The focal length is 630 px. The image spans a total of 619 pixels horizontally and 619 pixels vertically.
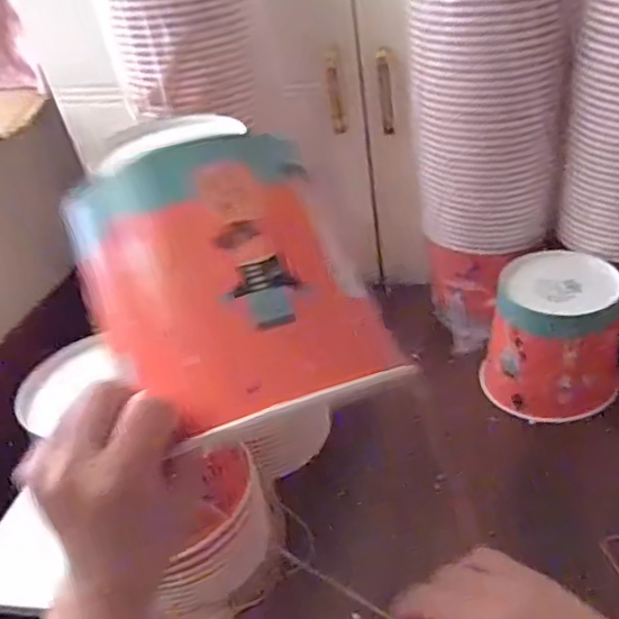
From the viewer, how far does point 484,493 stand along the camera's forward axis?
0.65m

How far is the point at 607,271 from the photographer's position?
28.20 inches

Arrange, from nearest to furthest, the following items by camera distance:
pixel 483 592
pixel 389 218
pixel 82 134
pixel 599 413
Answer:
1. pixel 483 592
2. pixel 599 413
3. pixel 389 218
4. pixel 82 134

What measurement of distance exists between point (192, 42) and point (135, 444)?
0.58 metres

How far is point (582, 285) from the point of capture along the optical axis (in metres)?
0.70

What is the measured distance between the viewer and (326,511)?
64.7cm

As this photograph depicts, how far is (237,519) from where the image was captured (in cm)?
55.9

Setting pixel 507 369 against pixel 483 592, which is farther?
pixel 507 369

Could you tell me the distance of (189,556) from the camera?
0.55 meters

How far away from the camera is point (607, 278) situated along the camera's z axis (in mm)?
705

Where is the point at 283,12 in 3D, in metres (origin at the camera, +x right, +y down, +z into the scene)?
(-0.024, -0.362, 0.907)

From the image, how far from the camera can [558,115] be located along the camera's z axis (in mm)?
715

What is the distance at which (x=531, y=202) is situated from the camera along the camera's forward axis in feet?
2.57

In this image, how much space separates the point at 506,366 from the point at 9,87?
3.318ft

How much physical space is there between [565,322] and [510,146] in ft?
0.71

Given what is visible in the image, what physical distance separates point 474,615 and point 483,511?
0.38 metres

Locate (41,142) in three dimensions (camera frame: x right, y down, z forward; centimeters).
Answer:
(-40.7, -24.1, 111.6)

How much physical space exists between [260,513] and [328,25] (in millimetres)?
625

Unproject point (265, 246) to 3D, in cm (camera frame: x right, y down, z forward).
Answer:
(-1.9, -2.6, 31.4)

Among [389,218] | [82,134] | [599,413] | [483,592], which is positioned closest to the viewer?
[483,592]

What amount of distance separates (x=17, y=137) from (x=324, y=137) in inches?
18.01

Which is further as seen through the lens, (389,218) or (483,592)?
(389,218)
